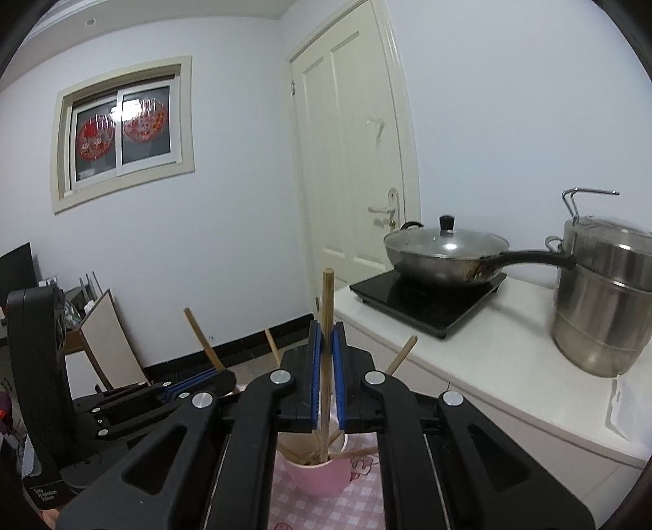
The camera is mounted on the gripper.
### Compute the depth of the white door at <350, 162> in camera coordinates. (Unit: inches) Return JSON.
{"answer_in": 45.3}

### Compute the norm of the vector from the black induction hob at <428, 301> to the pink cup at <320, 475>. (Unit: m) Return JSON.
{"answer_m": 0.398}

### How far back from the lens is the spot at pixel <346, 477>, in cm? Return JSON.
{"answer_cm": 22.9}

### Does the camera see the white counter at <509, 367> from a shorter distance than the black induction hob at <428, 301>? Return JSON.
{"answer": true}

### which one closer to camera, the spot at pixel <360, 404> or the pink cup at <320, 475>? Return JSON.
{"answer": "spot at pixel <360, 404>"}

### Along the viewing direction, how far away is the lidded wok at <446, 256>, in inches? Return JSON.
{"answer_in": 17.4}

